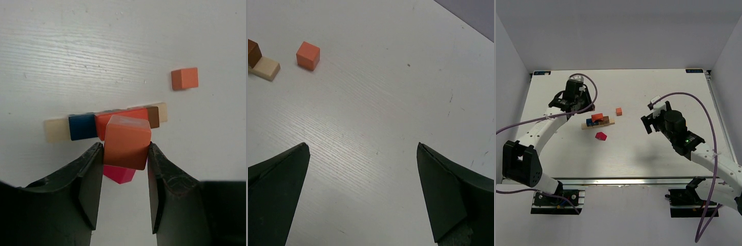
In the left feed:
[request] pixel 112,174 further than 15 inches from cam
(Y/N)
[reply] N.
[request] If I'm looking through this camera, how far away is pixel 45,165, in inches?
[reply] 11.4
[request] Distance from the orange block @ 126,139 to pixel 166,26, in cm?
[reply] 24.5
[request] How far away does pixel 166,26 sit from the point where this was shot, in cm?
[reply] 30.9
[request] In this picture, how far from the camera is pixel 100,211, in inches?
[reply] 12.7
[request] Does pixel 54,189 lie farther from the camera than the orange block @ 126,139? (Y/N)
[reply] N.
